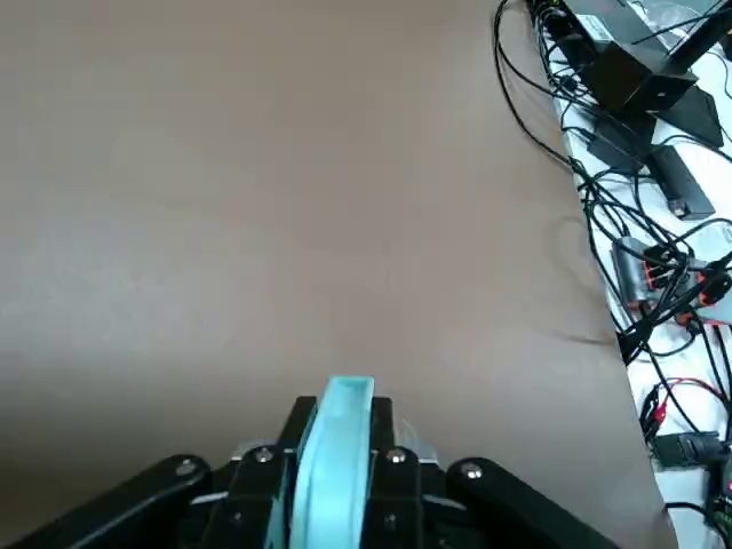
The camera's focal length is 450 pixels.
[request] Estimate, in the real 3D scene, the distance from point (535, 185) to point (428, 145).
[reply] 16.1 centimeters
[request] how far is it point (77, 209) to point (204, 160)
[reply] 12.7 centimeters
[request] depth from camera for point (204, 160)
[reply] 46.0 centimeters
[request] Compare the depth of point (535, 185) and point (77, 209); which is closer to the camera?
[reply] point (77, 209)
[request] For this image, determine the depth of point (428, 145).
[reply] 57.7 centimeters
